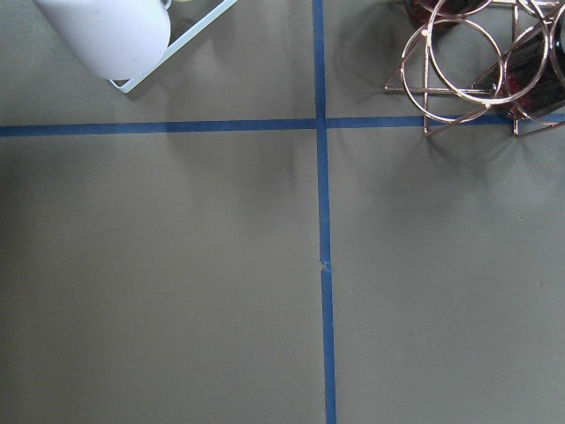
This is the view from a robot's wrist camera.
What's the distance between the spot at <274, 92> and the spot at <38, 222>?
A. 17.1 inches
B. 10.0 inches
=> B
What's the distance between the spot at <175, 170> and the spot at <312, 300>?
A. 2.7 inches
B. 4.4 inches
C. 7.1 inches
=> C
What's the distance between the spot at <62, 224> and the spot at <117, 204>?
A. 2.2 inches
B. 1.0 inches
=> A
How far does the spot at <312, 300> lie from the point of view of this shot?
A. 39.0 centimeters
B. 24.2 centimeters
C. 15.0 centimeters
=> A
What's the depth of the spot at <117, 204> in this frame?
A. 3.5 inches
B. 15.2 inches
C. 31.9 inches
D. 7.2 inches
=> B
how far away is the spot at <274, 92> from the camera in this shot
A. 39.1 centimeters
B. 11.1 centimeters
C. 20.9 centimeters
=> A
